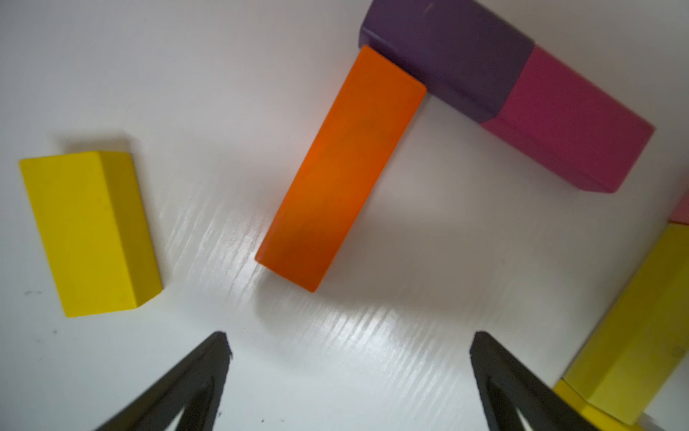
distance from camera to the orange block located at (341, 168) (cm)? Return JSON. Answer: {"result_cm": 9.7}
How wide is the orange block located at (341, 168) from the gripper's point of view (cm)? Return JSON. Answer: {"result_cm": 2.9}
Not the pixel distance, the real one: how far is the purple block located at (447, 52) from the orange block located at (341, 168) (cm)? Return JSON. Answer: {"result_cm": 5.6}
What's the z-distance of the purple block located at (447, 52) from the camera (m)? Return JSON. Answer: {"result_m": 0.090}
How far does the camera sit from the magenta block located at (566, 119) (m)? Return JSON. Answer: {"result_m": 0.096}
